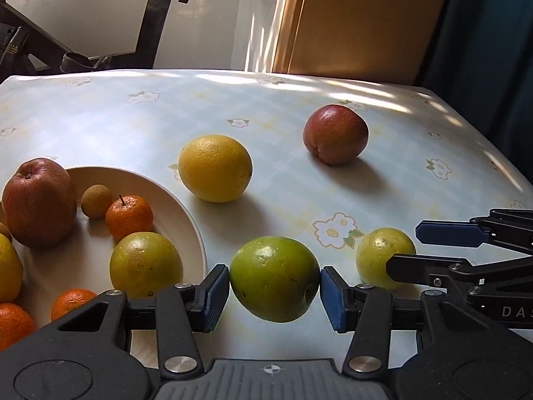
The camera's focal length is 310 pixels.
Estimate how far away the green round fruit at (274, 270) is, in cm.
15.1
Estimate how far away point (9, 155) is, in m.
0.26
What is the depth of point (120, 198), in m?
0.21
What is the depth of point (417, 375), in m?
0.05
